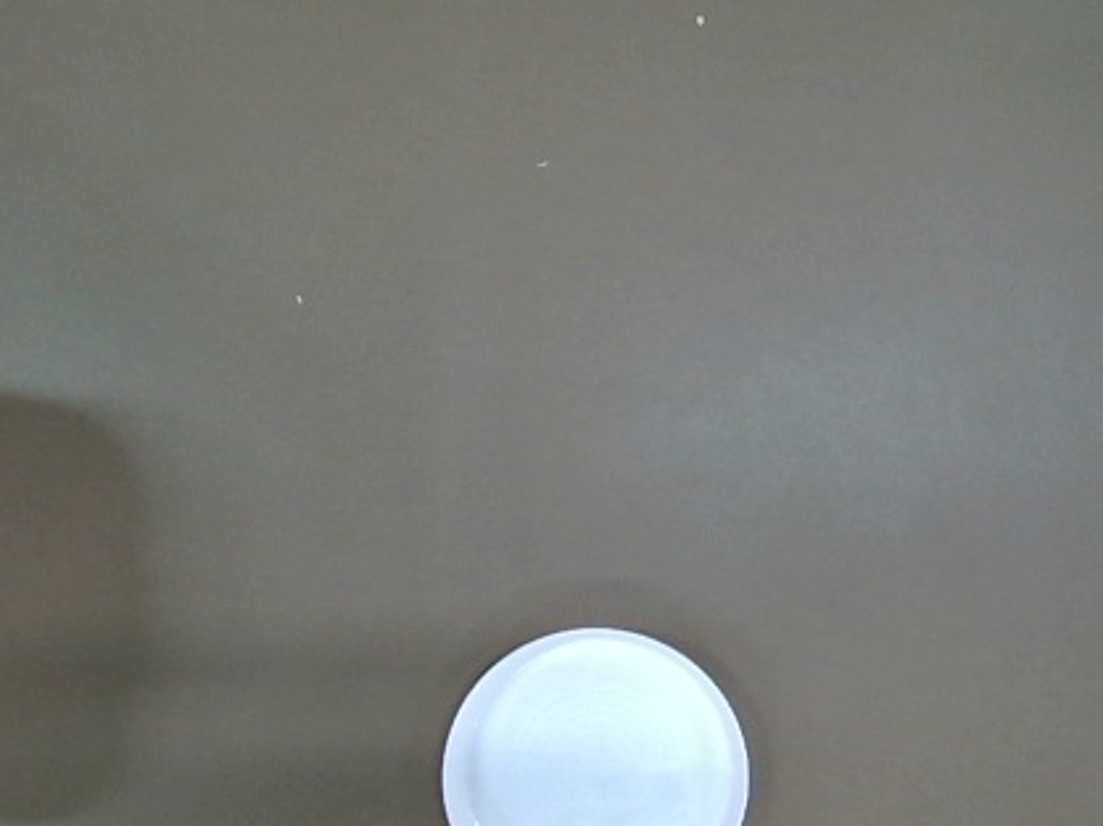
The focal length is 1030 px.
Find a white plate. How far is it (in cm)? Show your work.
Pixel: (595, 745)
Opposite edges: (444, 778), (748, 778)
Span in pixels = 748 − 444 = 304 px
Physical span ≈ 18.4 cm
Depth = focal length × physical span ÷ span in pixels = 1030 × 18.4 ÷ 304 = 62.3 cm
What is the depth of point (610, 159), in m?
0.61
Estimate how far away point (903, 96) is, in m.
0.62
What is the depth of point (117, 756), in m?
0.62
